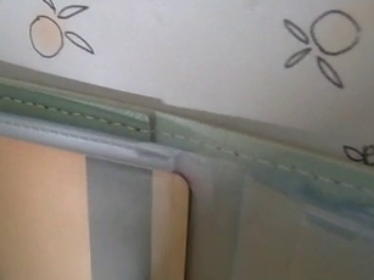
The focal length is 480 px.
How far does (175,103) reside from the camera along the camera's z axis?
0.079 metres

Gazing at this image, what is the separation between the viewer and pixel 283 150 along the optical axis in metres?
0.070

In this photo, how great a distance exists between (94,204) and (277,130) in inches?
1.36

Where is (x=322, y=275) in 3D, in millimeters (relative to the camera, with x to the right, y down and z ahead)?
(20, 20, 70)

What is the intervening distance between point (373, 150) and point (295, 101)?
1.2 centimetres

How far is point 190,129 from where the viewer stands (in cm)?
7.7

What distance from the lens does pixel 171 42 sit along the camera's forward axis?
76 mm

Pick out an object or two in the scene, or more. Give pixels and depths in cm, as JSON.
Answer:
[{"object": "card", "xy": [11, 240], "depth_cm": 9.7}]

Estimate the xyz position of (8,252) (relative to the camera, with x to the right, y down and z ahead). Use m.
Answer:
(-0.038, 0.024, 0.098)

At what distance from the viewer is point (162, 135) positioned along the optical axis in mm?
80

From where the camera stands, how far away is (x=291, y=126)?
70 millimetres

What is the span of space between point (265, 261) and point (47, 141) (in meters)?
0.043

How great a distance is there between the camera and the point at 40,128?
86mm

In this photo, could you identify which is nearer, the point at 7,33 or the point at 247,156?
the point at 247,156

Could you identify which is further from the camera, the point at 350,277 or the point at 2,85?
the point at 2,85

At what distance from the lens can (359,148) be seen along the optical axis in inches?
2.63
